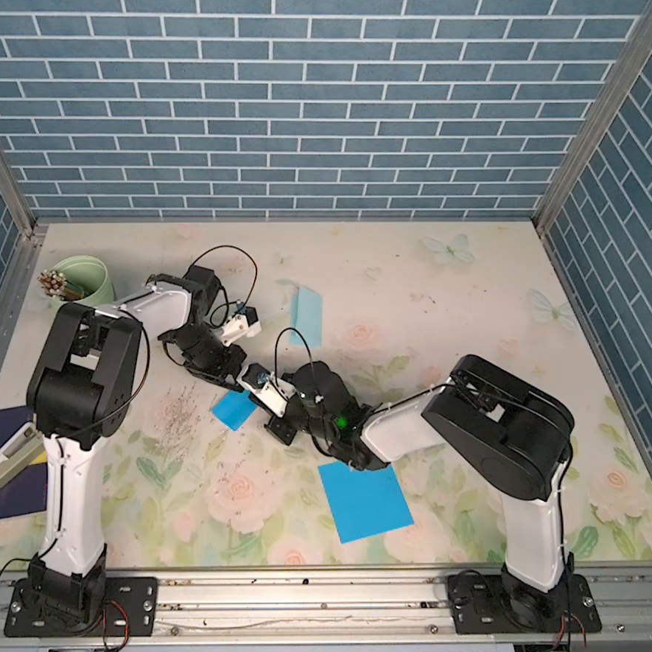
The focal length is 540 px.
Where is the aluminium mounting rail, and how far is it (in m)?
(193, 608), 0.762 m
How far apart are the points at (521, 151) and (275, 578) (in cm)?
93.3
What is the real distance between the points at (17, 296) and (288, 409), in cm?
63.7
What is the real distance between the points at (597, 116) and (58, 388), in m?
1.062
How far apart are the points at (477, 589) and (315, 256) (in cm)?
66.2
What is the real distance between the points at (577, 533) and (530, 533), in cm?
31.5
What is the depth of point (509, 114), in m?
1.059
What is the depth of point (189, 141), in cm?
110.2
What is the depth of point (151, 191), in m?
1.208
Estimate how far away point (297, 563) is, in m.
0.789
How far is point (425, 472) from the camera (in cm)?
87.8
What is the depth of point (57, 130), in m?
1.085
